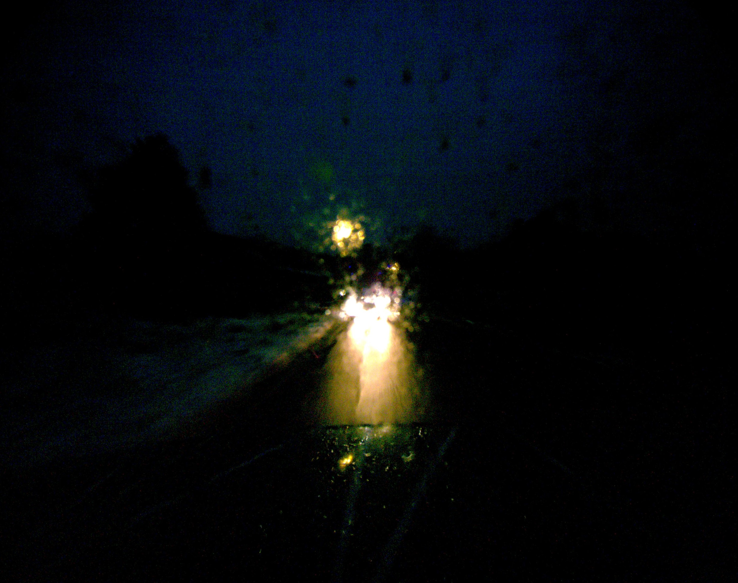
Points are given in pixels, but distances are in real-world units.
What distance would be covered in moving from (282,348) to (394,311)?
16.3m

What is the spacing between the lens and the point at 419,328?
12624mm

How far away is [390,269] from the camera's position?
33.1 meters

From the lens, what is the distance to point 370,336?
385 inches

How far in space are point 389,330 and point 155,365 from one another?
26.7 feet

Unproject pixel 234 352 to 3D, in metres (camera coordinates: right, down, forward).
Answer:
(-4.18, 1.79, 7.96)

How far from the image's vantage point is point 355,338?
31.4 feet

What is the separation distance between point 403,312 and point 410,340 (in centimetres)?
1399

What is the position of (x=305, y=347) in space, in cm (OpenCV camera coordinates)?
(-196, 160, 779)

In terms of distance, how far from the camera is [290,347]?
25.8 ft

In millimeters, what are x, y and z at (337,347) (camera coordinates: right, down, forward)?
(-1008, 1633, 7929)

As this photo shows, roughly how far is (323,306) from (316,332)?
1602 cm

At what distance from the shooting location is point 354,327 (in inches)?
480

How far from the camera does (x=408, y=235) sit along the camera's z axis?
33.5m

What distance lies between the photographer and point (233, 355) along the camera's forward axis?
24.4 feet

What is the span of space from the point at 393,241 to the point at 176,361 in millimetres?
30244

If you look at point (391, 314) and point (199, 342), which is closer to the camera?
point (199, 342)

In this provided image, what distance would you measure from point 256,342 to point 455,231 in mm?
27363

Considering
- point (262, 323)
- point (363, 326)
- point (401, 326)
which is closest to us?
point (363, 326)

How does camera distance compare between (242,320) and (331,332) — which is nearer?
(331,332)

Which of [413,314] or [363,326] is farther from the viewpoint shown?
[413,314]

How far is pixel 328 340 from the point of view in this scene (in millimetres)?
9090

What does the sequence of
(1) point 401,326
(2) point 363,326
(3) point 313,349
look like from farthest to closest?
(1) point 401,326
(2) point 363,326
(3) point 313,349
